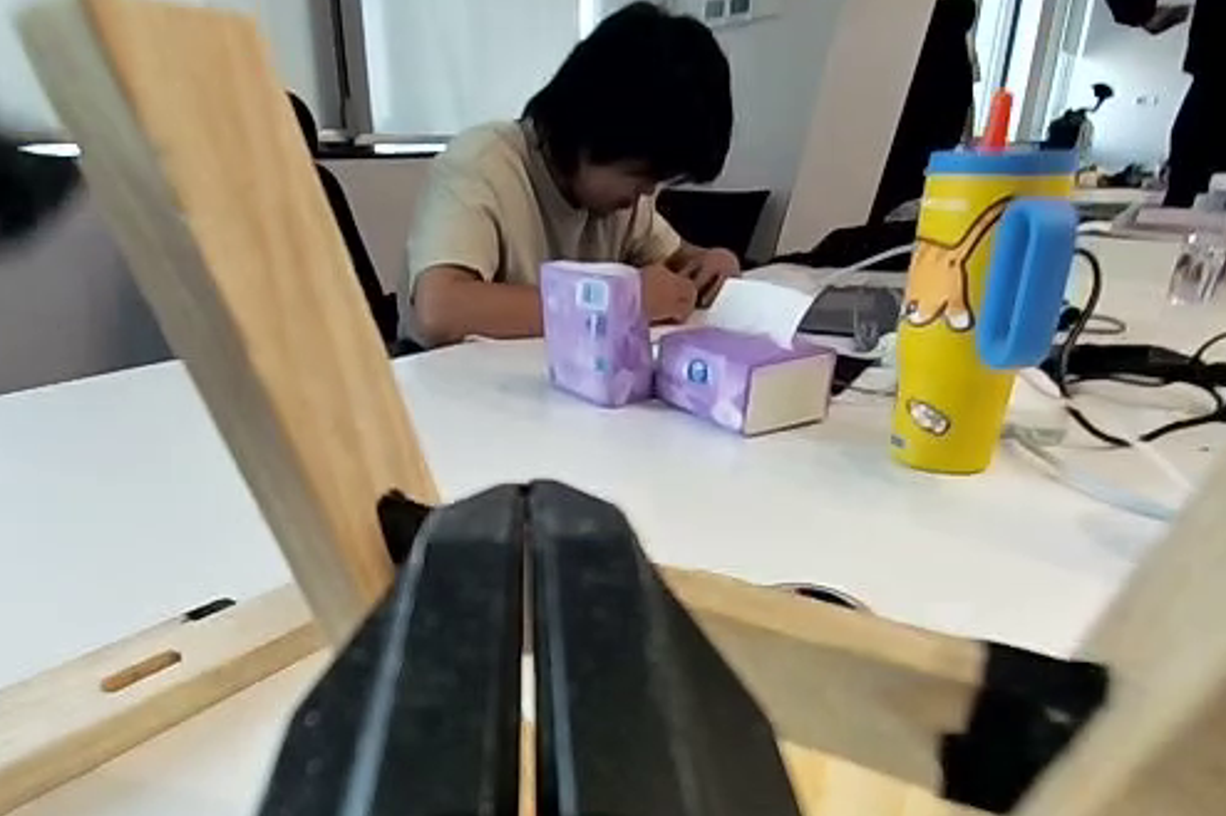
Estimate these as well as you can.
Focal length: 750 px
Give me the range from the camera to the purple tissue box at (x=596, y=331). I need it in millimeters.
668

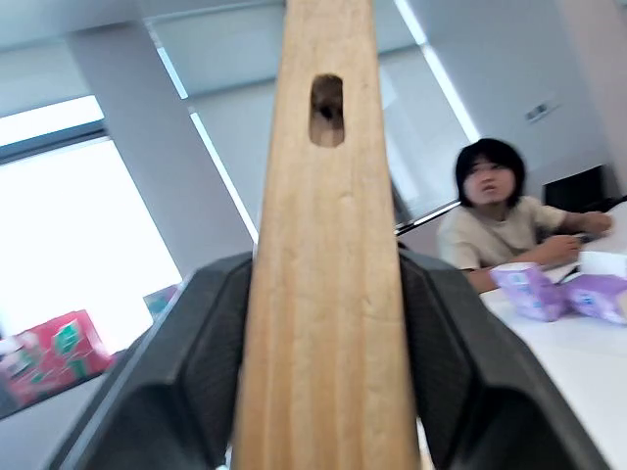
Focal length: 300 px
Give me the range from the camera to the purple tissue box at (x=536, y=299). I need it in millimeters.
607

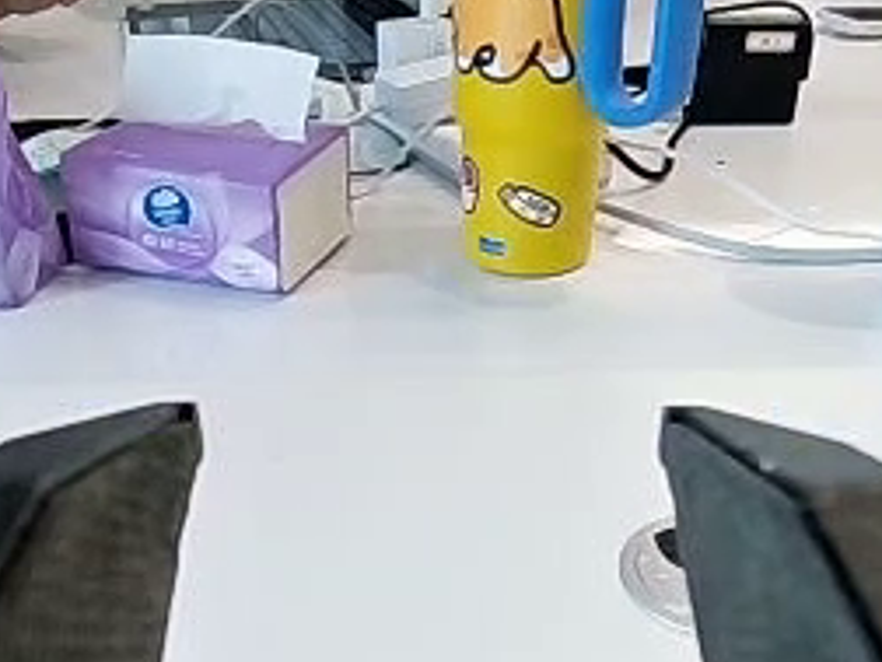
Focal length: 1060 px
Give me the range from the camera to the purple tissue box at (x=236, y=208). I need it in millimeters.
453

